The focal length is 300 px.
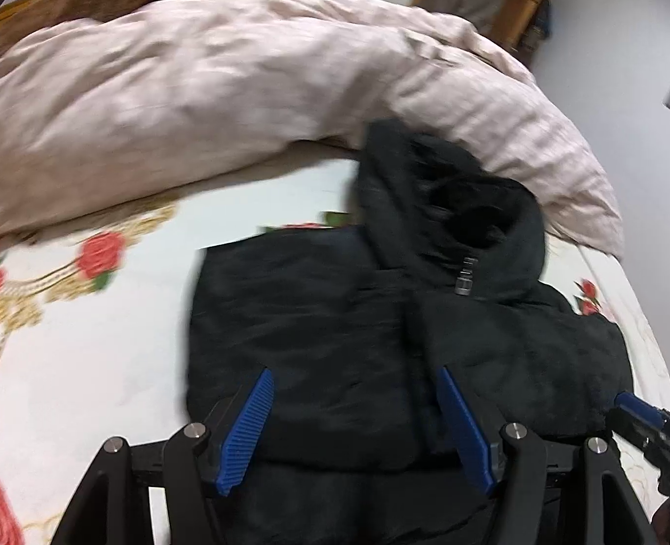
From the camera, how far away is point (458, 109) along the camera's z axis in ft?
1.32

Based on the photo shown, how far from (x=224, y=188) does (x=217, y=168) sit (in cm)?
2.8

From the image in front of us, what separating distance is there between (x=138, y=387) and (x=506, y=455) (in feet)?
0.79

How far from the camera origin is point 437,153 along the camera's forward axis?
43.0 centimetres

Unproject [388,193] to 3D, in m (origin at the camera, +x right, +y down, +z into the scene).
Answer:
(0.058, -0.088, 0.323)

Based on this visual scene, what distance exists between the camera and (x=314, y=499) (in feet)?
0.48

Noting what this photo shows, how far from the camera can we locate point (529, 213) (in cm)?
35.0

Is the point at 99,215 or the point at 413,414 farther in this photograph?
the point at 99,215

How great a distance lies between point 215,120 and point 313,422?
0.31m

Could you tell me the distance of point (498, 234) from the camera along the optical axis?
34.2cm

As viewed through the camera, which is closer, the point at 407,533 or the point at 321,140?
the point at 407,533

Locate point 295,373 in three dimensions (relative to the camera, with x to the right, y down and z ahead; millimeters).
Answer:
(-26, 64, 184)

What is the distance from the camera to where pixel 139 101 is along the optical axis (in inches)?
8.71

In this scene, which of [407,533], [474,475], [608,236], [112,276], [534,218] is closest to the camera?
[474,475]

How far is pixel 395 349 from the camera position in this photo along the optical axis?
20.8 centimetres

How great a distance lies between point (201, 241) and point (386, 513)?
0.970 feet

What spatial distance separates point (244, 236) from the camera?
314mm

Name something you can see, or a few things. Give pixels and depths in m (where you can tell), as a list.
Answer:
- rumpled pink quilt (210, 99): 0.264 m
- bed (88, 345)
- black hooded jacket (358, 325): 0.213 m
